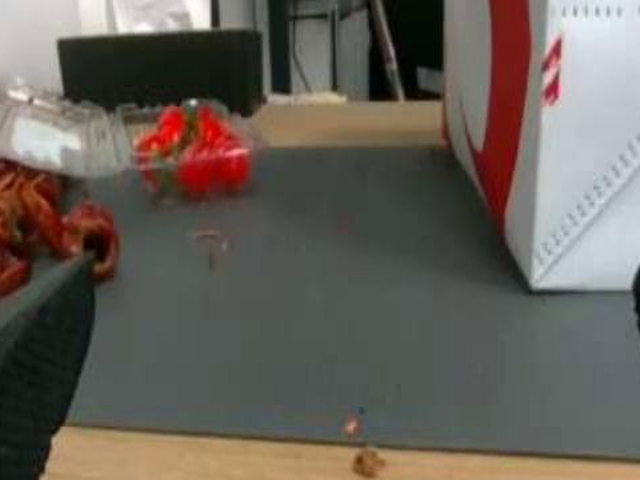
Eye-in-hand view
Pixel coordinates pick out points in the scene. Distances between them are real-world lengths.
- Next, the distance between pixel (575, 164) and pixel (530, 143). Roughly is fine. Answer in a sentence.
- The actual distance between pixel (575, 164) and pixel (530, 143) is close to 2 cm.
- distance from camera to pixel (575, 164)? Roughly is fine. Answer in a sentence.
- The camera sees pixel (575, 164) at a depth of 29 cm.
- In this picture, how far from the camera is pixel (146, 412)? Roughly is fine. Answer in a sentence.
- Relative to the camera, pixel (146, 412) sits at a depth of 24 cm.
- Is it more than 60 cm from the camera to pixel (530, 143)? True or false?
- false
